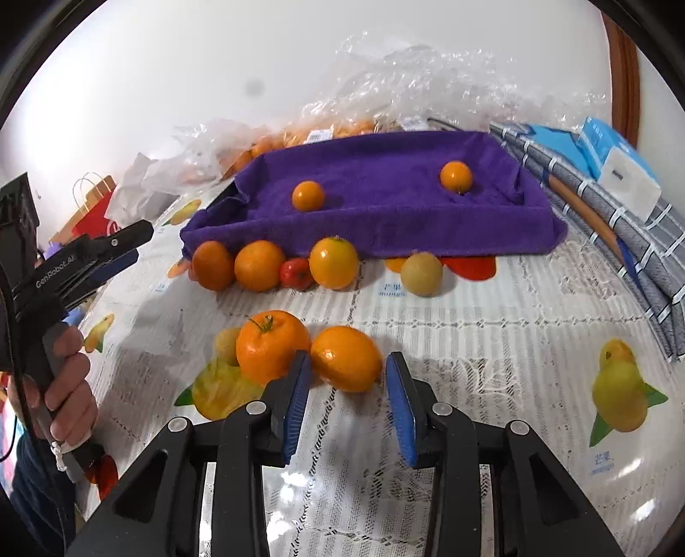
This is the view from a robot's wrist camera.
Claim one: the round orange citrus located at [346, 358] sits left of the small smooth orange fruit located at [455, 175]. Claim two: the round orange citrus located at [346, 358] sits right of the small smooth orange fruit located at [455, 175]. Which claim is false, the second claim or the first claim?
The second claim.
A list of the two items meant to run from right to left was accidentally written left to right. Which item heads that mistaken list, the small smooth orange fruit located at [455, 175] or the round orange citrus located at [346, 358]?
The round orange citrus.
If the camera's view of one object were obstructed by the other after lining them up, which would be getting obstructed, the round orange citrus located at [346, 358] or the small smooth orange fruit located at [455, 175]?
The small smooth orange fruit.
